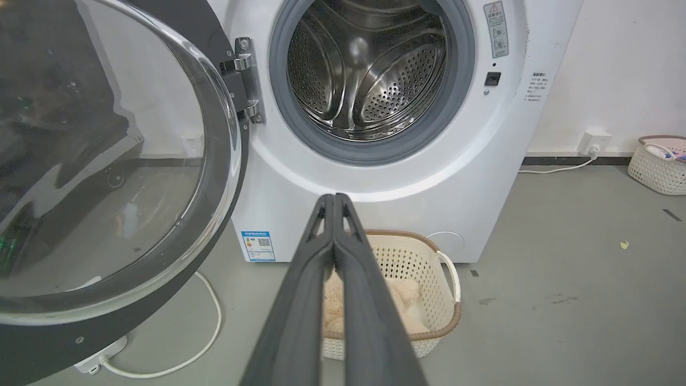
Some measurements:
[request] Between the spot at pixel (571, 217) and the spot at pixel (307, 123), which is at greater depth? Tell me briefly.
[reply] the spot at pixel (571, 217)
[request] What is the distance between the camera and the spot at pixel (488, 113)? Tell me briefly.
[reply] Its depth is about 46.4 cm.
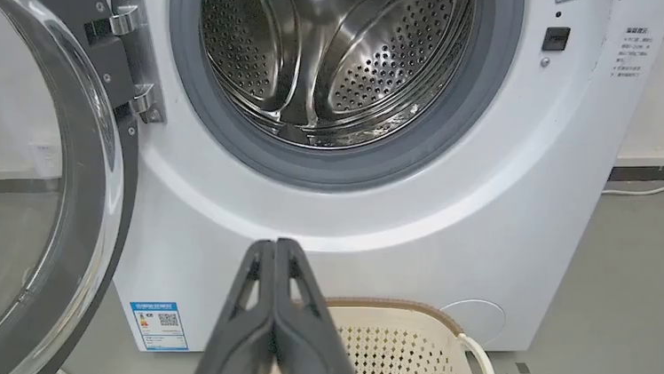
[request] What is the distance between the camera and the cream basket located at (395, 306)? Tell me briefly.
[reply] Its depth is about 58.8 cm.
